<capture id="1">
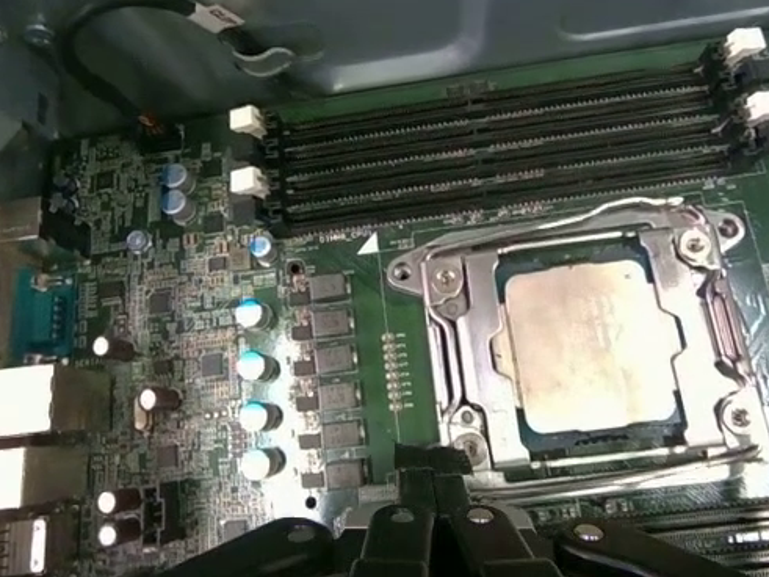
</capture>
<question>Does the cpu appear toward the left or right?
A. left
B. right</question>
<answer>B. right</answer>
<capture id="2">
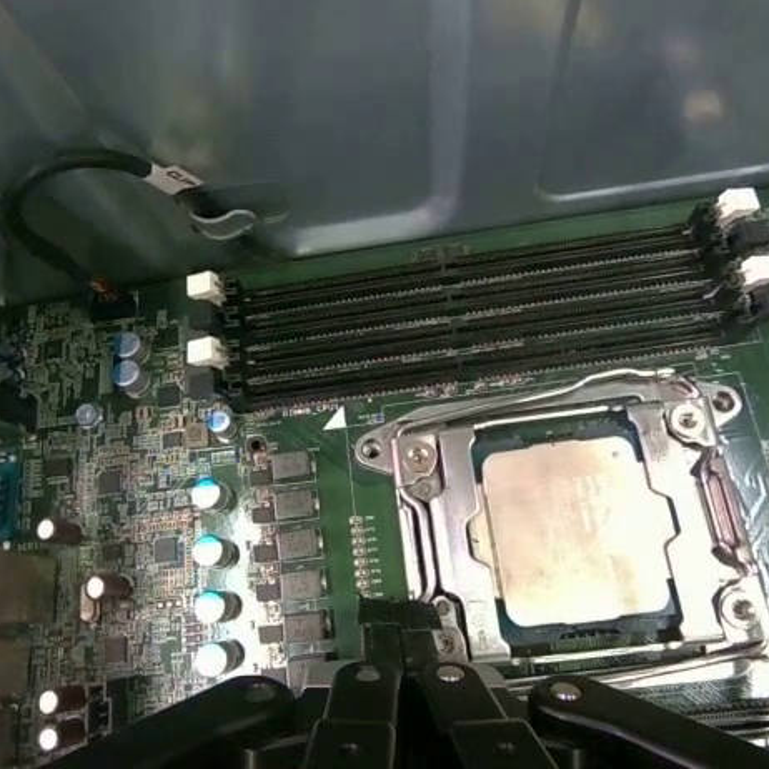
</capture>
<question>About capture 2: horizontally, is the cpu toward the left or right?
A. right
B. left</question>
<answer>A. right</answer>
